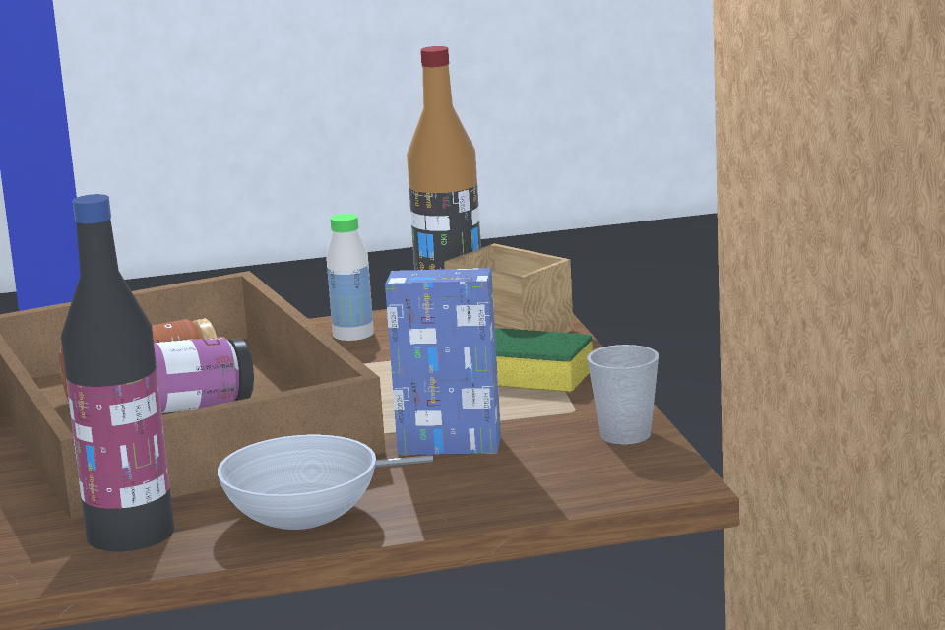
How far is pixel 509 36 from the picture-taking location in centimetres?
496.9

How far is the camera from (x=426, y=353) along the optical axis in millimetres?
1898

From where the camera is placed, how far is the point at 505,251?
228.1 cm

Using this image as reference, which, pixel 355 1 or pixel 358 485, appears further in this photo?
pixel 355 1

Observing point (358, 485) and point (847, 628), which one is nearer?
point (358, 485)

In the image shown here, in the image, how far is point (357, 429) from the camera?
75.80 inches

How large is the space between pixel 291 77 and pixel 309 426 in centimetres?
307.3

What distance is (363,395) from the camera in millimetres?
1918

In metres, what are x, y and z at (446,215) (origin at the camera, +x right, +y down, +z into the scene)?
(-0.028, -0.109, 2.255)

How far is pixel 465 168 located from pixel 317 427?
45.2cm

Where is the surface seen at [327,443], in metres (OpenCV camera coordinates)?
(-0.130, 0.115, 1.858)

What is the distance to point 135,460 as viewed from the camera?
1.741 m

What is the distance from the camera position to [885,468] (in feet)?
6.593

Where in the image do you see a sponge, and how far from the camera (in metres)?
(541, 359), 2.064 metres

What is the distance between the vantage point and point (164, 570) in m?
1.721

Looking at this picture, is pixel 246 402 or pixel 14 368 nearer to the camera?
pixel 246 402

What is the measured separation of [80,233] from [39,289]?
3014mm

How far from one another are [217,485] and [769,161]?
726 millimetres
